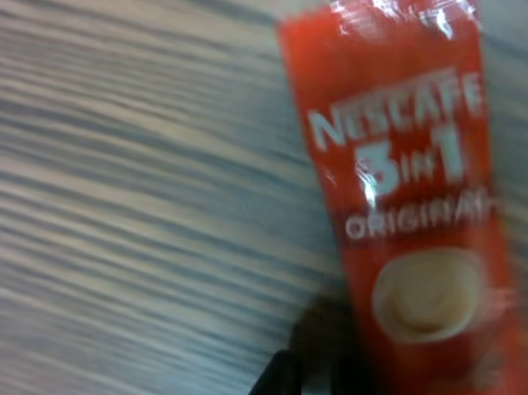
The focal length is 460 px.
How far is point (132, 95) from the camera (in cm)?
9.3
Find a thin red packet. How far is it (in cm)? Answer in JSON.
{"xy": [382, 51], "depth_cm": 8.1}
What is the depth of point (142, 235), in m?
0.10
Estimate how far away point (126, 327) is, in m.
0.10
